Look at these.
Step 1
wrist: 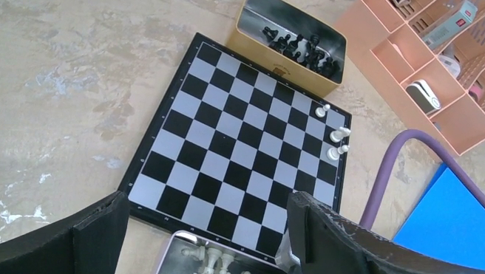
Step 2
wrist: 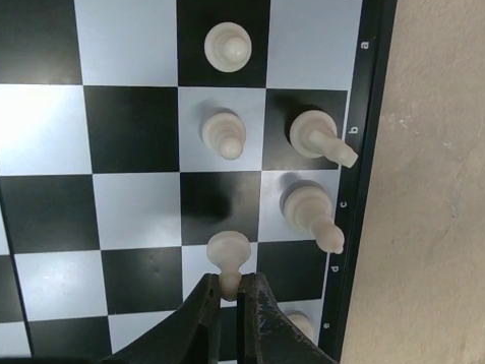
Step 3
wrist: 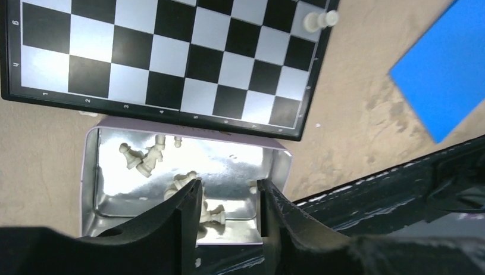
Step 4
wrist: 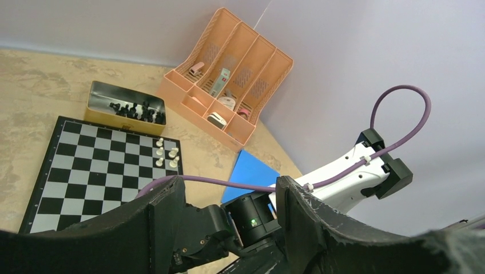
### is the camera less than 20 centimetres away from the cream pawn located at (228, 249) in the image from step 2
Yes

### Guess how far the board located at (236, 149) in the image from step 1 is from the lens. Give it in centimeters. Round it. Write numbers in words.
Forty-two centimetres

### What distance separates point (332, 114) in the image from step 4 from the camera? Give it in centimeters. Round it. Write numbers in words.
Ninety-one centimetres

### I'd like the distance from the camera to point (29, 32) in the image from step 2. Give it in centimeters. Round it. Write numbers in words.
Fourteen centimetres

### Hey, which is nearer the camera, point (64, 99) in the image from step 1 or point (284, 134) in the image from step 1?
Point (64, 99) in the image from step 1

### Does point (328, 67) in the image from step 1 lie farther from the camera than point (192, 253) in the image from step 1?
Yes

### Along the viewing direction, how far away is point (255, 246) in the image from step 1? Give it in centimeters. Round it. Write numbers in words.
Thirty-eight centimetres

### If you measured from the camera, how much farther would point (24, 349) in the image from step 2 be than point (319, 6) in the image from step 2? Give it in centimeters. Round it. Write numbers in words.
Three centimetres

